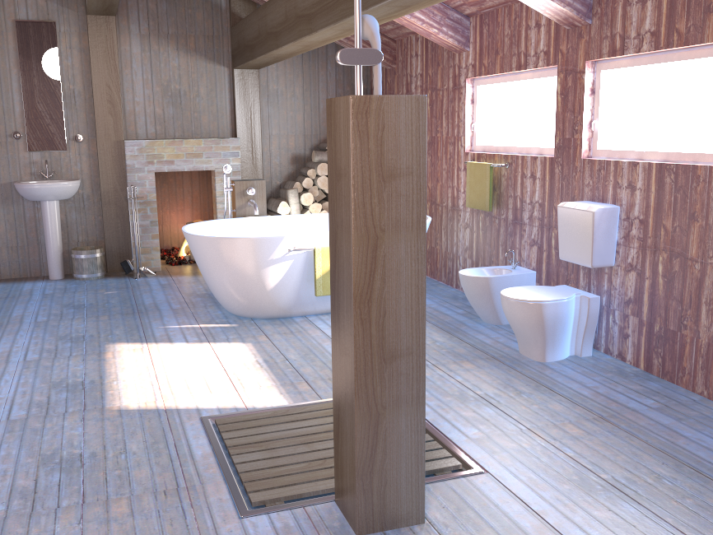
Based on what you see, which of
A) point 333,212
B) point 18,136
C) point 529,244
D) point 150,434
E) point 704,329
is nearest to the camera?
point 333,212

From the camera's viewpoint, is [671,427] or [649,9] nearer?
[671,427]

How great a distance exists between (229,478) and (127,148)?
4.85 m

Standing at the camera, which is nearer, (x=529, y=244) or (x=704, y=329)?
(x=704, y=329)

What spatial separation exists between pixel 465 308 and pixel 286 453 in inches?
110

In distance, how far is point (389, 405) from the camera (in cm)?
246

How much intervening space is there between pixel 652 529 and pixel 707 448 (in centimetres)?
80

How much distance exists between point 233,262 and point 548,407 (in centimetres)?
243

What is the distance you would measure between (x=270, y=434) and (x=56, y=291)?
3854 millimetres

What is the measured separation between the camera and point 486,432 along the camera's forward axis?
132 inches

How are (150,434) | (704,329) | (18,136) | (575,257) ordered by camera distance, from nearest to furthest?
1. (150,434)
2. (704,329)
3. (575,257)
4. (18,136)

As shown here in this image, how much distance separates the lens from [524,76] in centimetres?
520

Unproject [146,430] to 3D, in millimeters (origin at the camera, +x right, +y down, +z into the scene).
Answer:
(-988, 767, 3402)

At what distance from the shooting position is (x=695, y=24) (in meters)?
3.63

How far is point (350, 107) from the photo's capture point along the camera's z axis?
7.34 ft

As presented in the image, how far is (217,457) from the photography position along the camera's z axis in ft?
10.2

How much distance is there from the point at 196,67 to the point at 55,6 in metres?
1.38

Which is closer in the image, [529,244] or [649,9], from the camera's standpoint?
[649,9]

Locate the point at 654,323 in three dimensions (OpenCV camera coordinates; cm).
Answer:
(164, 31, 406)

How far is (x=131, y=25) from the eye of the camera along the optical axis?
7004 mm

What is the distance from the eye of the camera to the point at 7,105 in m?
6.75

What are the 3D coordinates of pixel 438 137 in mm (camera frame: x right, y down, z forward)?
(720, -1141, 6446)

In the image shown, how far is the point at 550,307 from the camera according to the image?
421cm
